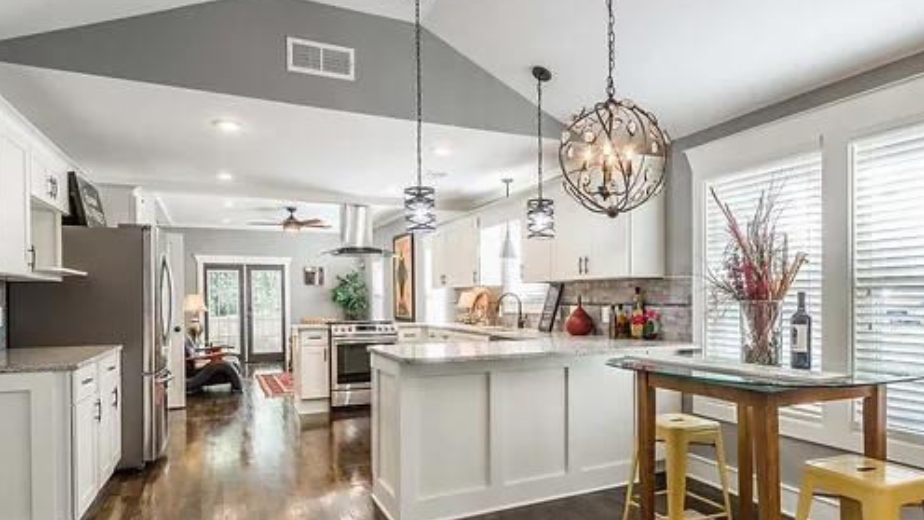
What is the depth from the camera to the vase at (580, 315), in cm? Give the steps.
Edge pixels: (580, 297), (580, 336)
True size parallel to the image plane: about 32.7 cm
Apparent size = 336 - 297 = 39 px
Focal length: about 590 px
Depth = focal length * true size / apparent size = 590 * 32.7 / 39 = 494.7 cm
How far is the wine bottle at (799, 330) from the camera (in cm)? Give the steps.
Edge pixels: (800, 290), (800, 369)
True size parallel to the image plane: about 31.2 cm
Apparent size = 369 - 290 = 79 px
Depth = focal length * true size / apparent size = 590 * 31.2 / 79 = 233.0 cm
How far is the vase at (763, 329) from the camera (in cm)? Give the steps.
Edge pixels: (760, 300), (760, 365)
True size parallel to the image plane: about 26.1 cm
Apparent size = 365 - 300 = 65 px
Depth = focal length * true size / apparent size = 590 * 26.1 / 65 = 236.9 cm
